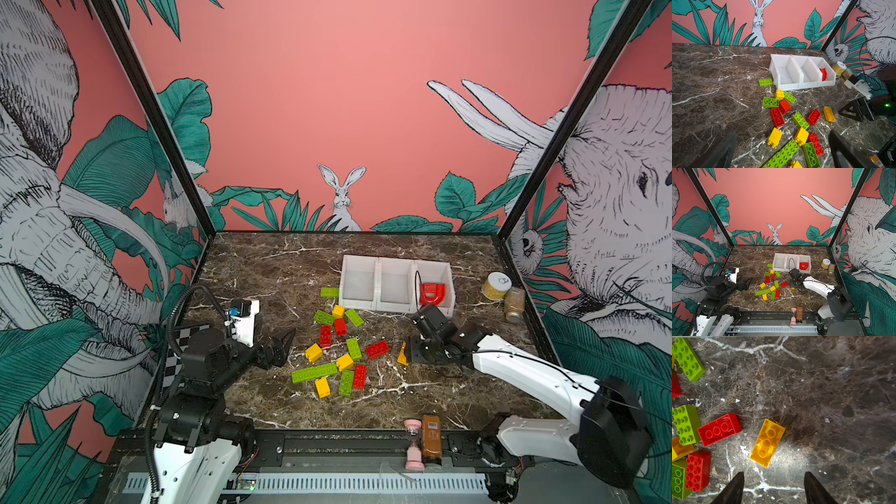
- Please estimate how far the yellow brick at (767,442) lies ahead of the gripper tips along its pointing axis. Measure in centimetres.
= 5.1
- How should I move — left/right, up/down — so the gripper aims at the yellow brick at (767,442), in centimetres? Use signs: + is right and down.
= (-0.7, 0.0)
